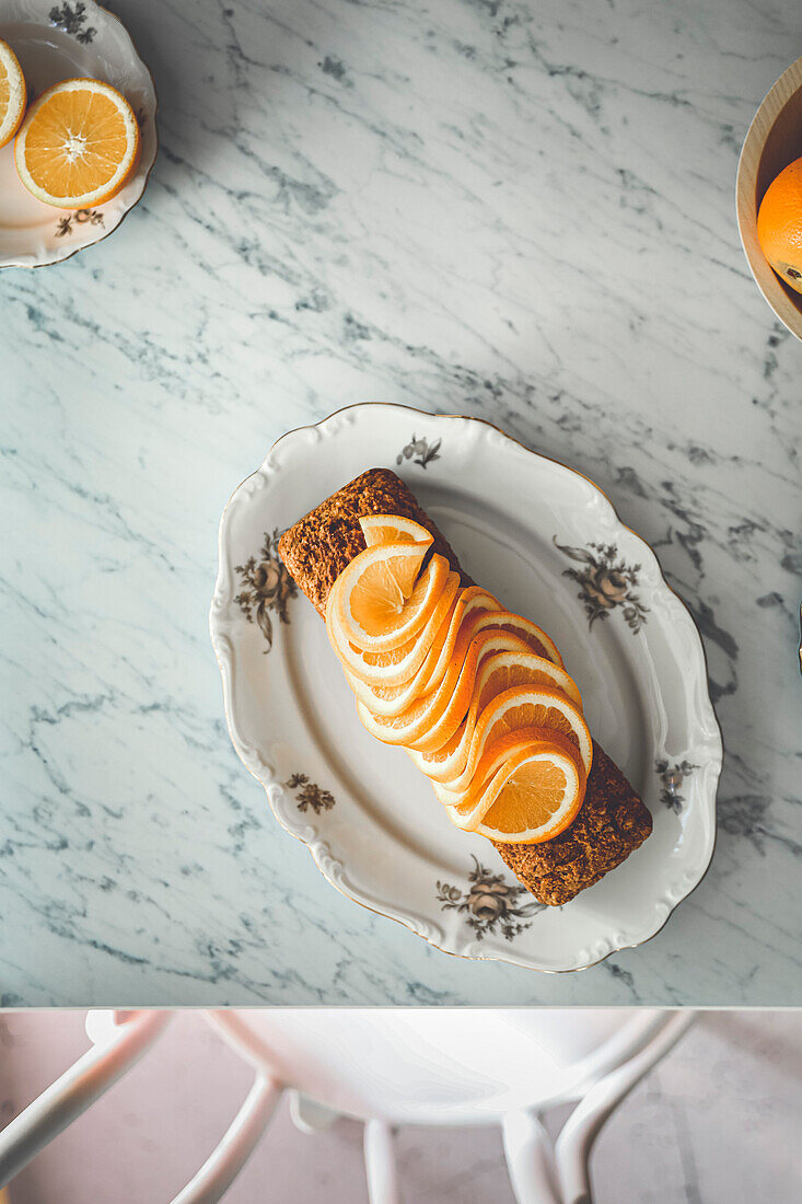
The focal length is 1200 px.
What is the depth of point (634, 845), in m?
0.69
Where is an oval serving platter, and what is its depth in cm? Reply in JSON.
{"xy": [537, 581], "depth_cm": 72.7}
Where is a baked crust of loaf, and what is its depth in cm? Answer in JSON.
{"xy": [607, 783], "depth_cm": 68.9}
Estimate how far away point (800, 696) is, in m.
0.73
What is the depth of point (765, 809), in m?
0.73
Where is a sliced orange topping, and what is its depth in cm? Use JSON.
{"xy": [458, 687], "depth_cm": 63.4}
